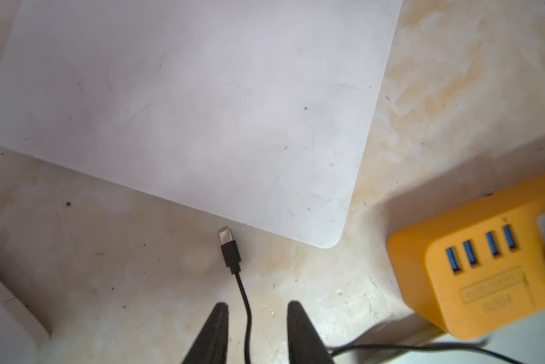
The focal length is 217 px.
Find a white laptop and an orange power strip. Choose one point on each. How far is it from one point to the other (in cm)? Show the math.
White laptop: at (194, 116), depth ≈ 12.3 cm
Orange power strip: at (479, 274), depth ≈ 10.8 cm
Offset in the image plane ≈ 16.6 cm
Depth offset = 12.3 − 10.8 = 1.5 cm
Distance = √(offset in the image plane² + depth offset²) = √(16.6² + 1.5²) = 16.7 cm
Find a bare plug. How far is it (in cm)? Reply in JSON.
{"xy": [228, 246], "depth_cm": 12.8}
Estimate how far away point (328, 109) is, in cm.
12.5
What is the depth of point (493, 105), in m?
0.14
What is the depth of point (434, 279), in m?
0.11
